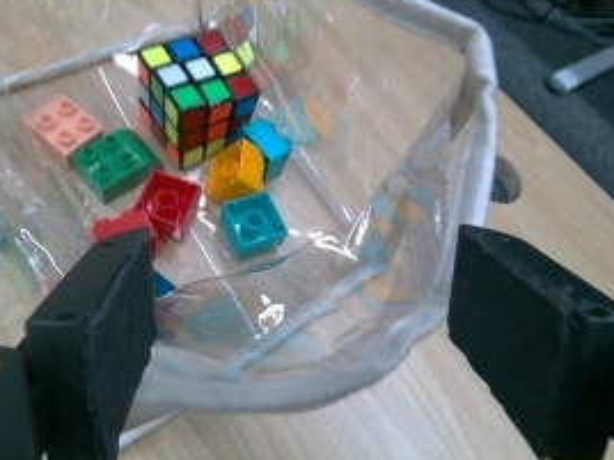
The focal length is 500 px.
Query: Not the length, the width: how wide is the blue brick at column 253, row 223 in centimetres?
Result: 3.4
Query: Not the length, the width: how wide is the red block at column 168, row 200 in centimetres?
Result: 3.3
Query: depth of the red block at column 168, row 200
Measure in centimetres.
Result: 30.3
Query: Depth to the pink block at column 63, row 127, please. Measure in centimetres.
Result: 30.9
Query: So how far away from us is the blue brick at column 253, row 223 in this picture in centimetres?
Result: 31.1
